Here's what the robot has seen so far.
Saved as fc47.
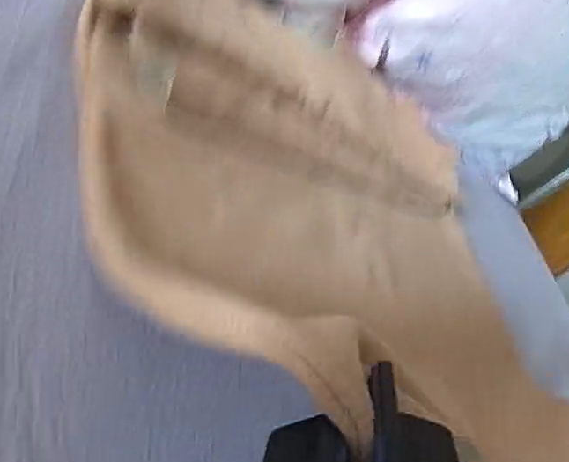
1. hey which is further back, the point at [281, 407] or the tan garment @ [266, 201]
the tan garment @ [266, 201]
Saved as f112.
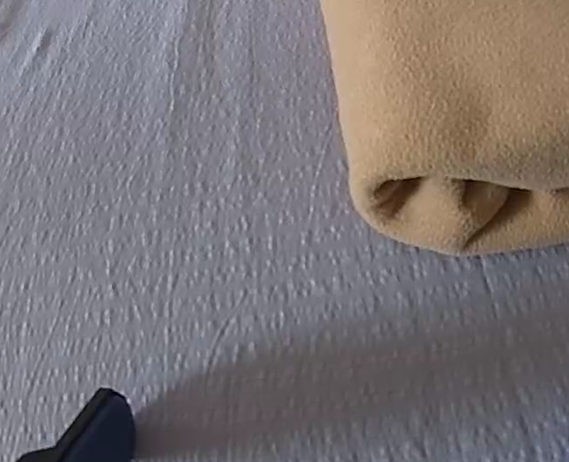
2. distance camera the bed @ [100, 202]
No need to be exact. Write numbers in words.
one hundred forty-eight millimetres
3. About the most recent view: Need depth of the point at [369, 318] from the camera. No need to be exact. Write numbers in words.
one hundred twenty millimetres
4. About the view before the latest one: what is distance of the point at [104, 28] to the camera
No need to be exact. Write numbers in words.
two hundred sixty millimetres
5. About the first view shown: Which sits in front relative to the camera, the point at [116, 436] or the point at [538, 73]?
the point at [116, 436]
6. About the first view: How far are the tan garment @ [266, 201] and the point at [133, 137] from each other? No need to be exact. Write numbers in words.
eighty-six millimetres
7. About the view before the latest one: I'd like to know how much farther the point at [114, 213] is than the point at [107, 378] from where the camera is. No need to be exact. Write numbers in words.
forty millimetres
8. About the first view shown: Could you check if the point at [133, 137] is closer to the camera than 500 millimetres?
yes
